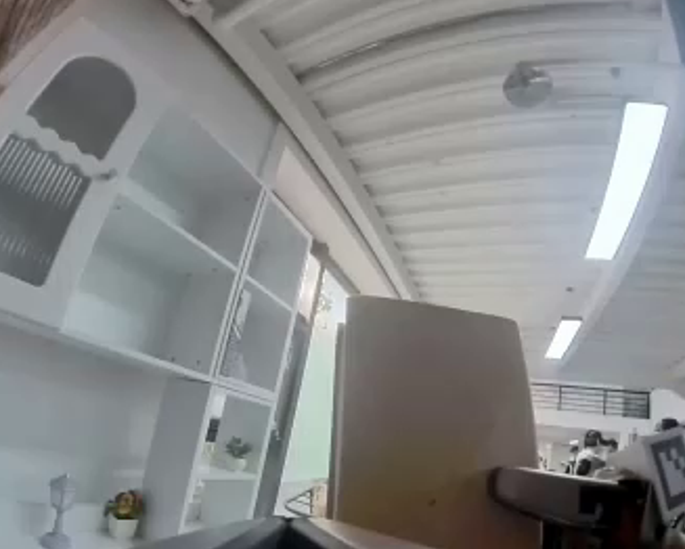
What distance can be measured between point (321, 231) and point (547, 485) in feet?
7.888

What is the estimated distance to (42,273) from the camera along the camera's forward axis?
16.43 inches

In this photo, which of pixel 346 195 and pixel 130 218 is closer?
pixel 130 218

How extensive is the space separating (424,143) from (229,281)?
1711mm

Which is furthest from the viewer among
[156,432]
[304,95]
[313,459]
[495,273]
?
[495,273]

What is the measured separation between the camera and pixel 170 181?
0.983m

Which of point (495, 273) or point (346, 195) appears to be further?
point (495, 273)

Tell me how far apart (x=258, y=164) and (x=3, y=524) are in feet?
5.643

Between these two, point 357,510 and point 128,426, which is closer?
point 357,510

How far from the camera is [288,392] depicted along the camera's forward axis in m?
1.993

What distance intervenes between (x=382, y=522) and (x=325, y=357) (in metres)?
2.435

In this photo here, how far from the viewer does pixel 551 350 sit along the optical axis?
11.946 feet

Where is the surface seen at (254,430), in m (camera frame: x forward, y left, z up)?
(0.892, 0.274, -0.492)

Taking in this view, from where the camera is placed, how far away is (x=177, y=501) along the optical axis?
588mm

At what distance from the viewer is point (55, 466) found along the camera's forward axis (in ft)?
1.705

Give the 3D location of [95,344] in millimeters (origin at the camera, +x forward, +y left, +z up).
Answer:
(504, 491, -115)

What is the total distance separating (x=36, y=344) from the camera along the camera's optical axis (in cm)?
56.4

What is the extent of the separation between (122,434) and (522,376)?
102.7 cm

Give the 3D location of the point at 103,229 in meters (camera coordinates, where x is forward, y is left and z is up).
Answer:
(0.713, 0.614, 0.155)

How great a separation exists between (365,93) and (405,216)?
1.124 m

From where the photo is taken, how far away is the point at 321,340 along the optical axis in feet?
8.165

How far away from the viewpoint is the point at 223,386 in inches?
30.18

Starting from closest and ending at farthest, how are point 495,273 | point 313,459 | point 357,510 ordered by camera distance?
point 357,510
point 313,459
point 495,273
